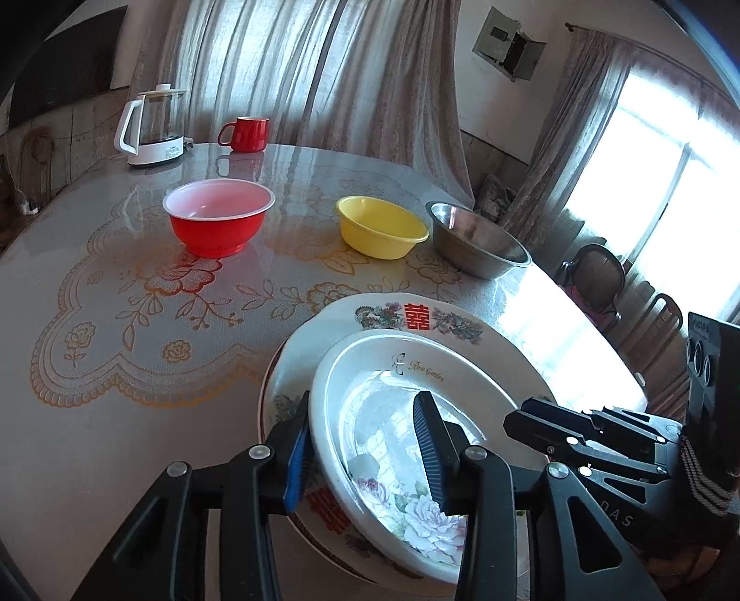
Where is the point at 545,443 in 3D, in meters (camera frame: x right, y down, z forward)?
(0.101, 0.068, 0.127)

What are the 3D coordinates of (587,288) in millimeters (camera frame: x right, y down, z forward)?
(1613, -249, 1599)

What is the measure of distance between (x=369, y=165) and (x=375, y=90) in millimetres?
1166

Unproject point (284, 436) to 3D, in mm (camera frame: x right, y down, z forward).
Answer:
(-27, 38, 86)

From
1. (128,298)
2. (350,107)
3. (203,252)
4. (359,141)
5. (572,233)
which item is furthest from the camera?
(572,233)

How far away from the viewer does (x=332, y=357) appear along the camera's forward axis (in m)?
0.125

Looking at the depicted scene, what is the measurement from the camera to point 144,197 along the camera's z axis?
29.4cm

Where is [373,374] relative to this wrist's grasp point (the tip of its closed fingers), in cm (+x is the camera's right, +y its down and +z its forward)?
(0.4, -0.7, 1.8)

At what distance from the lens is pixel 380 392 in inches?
5.75

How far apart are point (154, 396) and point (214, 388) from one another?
0.140ft

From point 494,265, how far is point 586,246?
6.496 feet

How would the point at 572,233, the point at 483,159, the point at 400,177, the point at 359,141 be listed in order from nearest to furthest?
the point at 400,177
the point at 359,141
the point at 572,233
the point at 483,159

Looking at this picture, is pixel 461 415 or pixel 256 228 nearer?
pixel 461 415

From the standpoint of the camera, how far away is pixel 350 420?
128 mm

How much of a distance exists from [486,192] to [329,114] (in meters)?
1.576

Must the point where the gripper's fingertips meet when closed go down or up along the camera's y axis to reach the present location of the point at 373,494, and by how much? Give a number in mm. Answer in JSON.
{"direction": "down", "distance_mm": 41}

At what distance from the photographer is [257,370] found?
0.581 feet

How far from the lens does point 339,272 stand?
0.284m

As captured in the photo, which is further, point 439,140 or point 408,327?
point 439,140

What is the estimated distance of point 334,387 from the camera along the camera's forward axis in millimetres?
122

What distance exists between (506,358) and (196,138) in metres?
1.866

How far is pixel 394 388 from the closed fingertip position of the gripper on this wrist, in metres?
0.027

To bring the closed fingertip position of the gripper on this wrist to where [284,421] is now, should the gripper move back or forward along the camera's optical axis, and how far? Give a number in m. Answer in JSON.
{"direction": "back", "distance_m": 0.036}

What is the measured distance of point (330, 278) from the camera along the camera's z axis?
271mm

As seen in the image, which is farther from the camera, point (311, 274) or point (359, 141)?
point (359, 141)

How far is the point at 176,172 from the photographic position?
38.0 cm

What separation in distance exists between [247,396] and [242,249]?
166 millimetres
